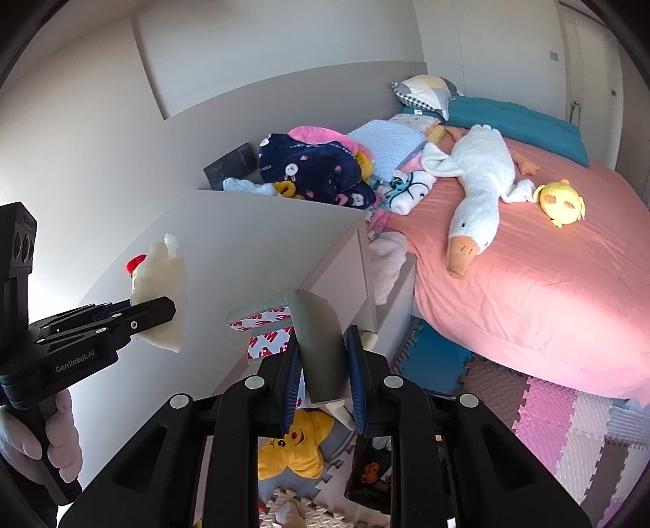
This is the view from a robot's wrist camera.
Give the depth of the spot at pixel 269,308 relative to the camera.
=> ~122 mm.
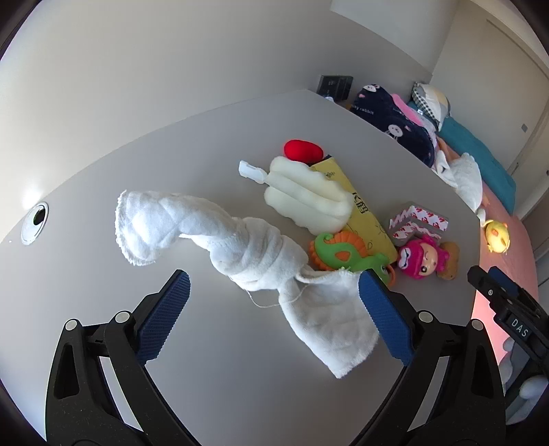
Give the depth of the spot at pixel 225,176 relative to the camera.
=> ~218 mm.
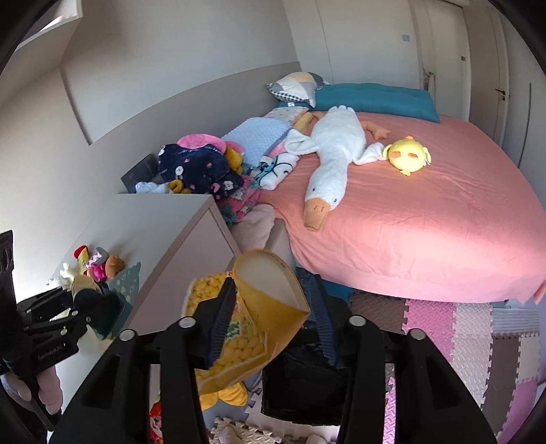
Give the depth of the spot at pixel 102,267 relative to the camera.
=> ~282 mm.
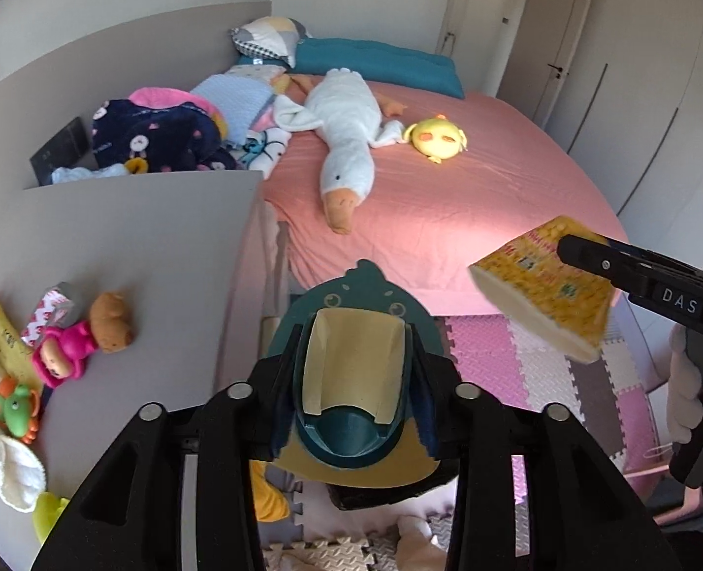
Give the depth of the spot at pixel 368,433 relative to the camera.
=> ~94 mm.
